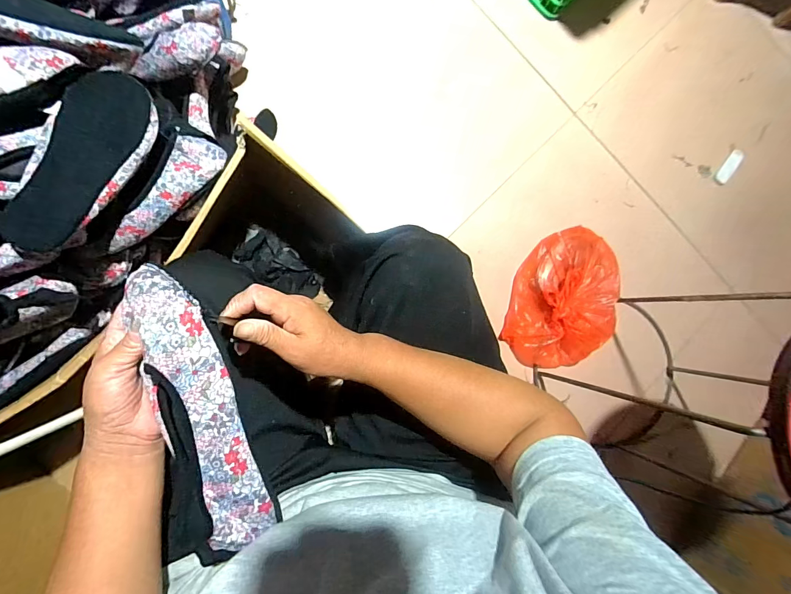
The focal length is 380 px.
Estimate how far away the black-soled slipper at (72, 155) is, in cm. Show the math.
Edges: (126, 74), (30, 251)
Actual span parallel to the image plane ≈ 25.3 cm
Span in pixels = √((126 - 30)² + (251 - 74)²) = 201 px
Depth = focal length · actual span / span in pixels = 380 · 25.3 / 201 = 47.8 cm
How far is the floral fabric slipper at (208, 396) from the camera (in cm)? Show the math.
Edges: (141, 267), (242, 549)
Actual span parallel to the image plane ≈ 24.9 cm
Span in pixels = √((242 - 141)² + (549 - 267)²) = 300 px
Depth = focal length · actual span / span in pixels = 380 · 24.9 / 300 = 31.5 cm
